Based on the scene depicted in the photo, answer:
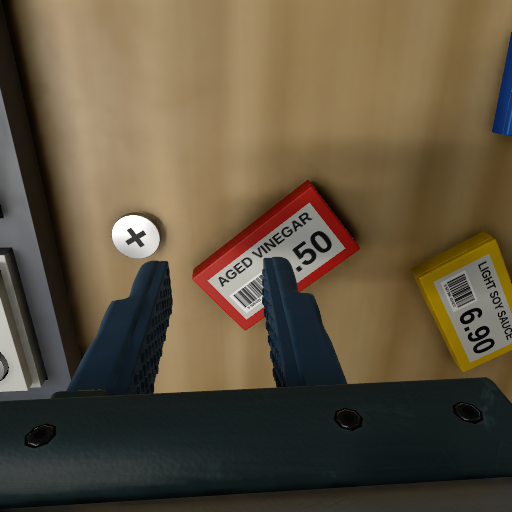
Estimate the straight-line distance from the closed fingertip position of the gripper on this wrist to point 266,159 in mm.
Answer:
72

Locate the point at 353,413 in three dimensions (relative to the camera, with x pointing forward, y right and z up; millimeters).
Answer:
(70, 17, -27)

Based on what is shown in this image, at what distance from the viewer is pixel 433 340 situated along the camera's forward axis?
0.837ft

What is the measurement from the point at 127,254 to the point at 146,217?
0.023m

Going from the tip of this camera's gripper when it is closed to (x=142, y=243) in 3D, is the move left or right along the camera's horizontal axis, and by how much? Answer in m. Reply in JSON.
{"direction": "left", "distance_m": 0.043}

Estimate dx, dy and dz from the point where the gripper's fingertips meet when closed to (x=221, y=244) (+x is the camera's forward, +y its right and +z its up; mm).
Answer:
(56, -3, 16)

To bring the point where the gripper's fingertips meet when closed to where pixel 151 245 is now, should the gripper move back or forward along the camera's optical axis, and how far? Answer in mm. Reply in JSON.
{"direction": "forward", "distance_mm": 48}

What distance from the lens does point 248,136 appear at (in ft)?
0.644

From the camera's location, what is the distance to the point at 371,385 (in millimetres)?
76

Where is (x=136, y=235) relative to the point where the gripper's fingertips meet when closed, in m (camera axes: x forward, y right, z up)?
(0.045, -0.045, 0.020)

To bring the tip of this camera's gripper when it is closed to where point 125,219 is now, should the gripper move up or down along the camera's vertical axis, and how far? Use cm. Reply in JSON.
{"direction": "up", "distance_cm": 2.8}

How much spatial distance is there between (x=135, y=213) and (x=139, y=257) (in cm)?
2.4

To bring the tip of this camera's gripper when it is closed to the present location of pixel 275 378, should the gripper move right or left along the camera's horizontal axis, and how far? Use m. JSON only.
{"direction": "right", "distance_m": 0.021}

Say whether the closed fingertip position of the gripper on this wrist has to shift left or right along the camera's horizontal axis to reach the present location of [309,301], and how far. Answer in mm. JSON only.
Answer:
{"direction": "right", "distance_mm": 32}

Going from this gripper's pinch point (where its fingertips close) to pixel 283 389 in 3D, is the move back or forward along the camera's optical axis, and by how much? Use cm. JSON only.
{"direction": "back", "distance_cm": 8.8}

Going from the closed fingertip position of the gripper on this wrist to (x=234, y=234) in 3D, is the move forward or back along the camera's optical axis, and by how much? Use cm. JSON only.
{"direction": "forward", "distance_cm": 5.4}

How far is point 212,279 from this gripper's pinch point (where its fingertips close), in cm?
5.1

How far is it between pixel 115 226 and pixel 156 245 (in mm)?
22

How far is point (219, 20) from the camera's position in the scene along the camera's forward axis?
0.175 m

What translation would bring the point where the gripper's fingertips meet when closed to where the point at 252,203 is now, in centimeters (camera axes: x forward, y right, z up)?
(4.7, 1.4, 3.7)
